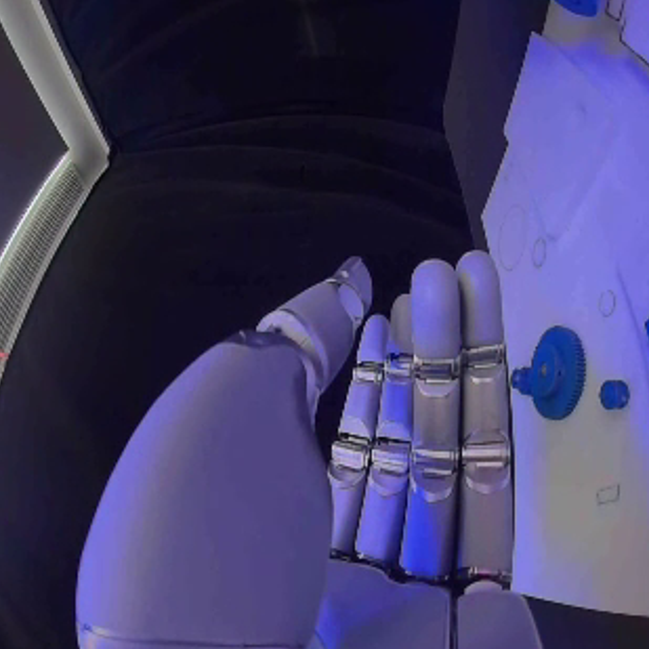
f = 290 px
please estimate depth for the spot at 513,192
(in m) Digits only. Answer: 0.285
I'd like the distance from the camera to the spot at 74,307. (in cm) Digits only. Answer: 84.7
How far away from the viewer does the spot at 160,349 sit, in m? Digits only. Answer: 0.710
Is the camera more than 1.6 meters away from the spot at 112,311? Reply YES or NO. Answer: NO
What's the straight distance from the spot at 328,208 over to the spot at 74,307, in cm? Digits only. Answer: 98.9
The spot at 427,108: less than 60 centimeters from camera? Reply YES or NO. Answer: NO
